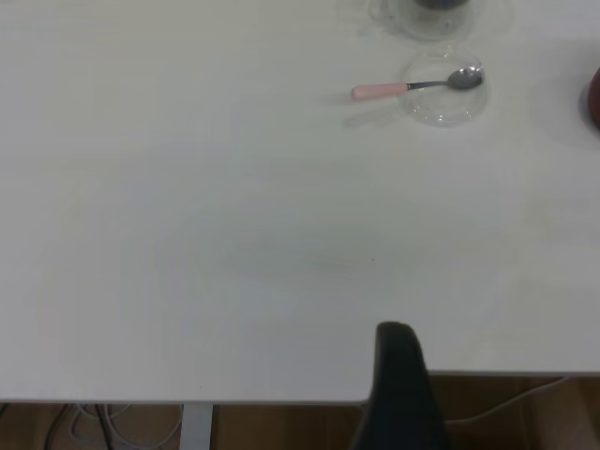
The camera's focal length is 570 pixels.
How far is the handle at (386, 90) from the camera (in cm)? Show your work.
True span ≈ 5.6 cm
Edge pixels: (351, 93), (407, 89)
Apparent span = √((407 - 351)² + (93 - 89)²) = 56 px
Distance = focal length × true span / apparent span = 570 × 5.6 / 56 = 57.0 cm
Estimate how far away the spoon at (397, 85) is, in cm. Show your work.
True span ≈ 12.7 cm
Edge pixels: (352, 90), (481, 77)
Apparent span = √((481 - 352)² + (90 - 77)²) = 130 px
Distance = focal length × true span / apparent span = 570 × 12.7 / 130 = 55.7 cm
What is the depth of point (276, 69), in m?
0.58
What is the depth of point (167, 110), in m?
0.56
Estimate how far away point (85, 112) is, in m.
0.56
